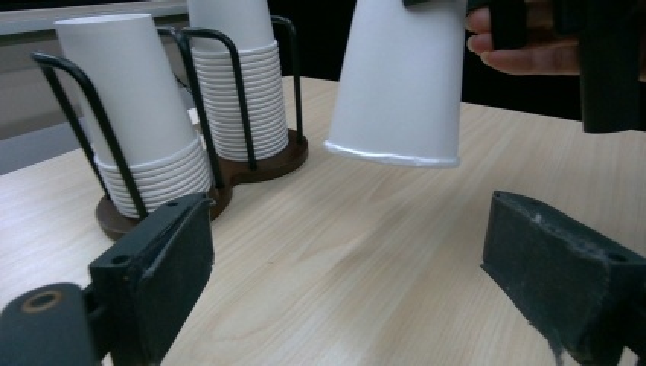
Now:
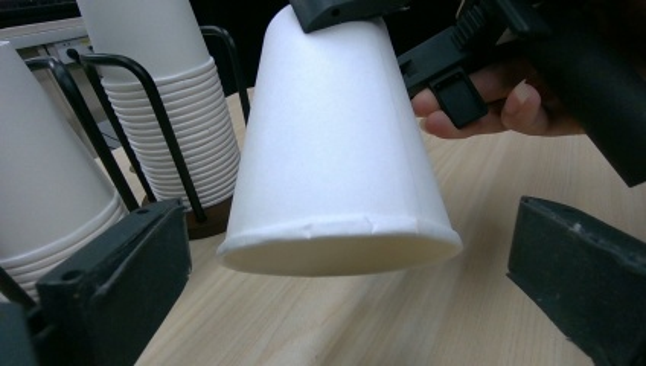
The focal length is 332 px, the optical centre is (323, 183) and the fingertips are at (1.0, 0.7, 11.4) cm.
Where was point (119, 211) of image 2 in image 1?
[199, 148]
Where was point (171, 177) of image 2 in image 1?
[236, 131]
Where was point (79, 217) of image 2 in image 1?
[174, 146]
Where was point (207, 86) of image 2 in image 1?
[270, 62]
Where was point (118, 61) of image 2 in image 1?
[211, 34]
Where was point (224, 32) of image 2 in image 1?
[288, 21]
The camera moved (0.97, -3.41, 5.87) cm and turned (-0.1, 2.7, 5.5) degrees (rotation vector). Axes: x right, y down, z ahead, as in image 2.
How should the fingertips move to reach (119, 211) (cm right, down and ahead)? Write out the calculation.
In image 1: (199, 148)
Lens distortion: small
With the camera's turn undone = (199, 148) rotated by (0.1, -2.7, -5.5) degrees = (178, 160)
Shift in x = 178 − 119 = 59 px
Pixels from centre = 178 − 323 = -145 px
Depth = (focal length × move right − pixels from centre × move ahead) ÷ shift = (332 × 0.97 − (-145) × 5.87) ÷ 59 = (322.04 − (-851.15)) ÷ 59 = 1173.19 ÷ 59 = 19.9 cm
Right of the camera = (x − centre x) × depth ÷ focal length = (119 − 323) × 19.9 ÷ 332 = -12.2 cm
Down from the camera = (y − centre y) × depth ÷ focal length = (211 − 183) × 19.9 ÷ 332 = 1.7 cm
From the fingertips = (right, down, depth) − fingertips = (-12.2, 1.7, 19.9) − (1.0, 0.7, 11.4) = (-13.2, 1.0, 8.5) cm
If I closed now, would that point be between the fingertips? no
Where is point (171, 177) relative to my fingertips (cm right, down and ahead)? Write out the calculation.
In image 1: (236, 131)
Lens distortion: small
With the camera's turn undone = (236, 131) rotated by (0.1, -2.7, -5.5) degrees = (214, 139)
Shift in x = 214 − 171 = 43 px
Pixels from centre = 214 − 323 = -109 px
Depth = (focal length × move right − pixels from centre × move ahead) ÷ shift = (332 × 0.97 − (-109) × 5.87) ÷ 43 = (322.04 − (-639.83)) ÷ 43 = 961.87 ÷ 43 = 22.4 cm
Right of the camera = (x − centre x) × depth ÷ focal length = (171 − 323) × 22.4 ÷ 332 = -10.3 cm
Down from the camera = (y − centre y) × depth ÷ focal length = (177 − 183) × 22.4 ÷ 332 = -0.4 cm
From the fingertips = (right, down, depth) − fingertips = (-10.3, -0.4, 22.4) − (1.0, 0.7, 11.4) = (-11.3, -1.1, 11.0) cm
If I closed now, would that point be between the fingertips? no
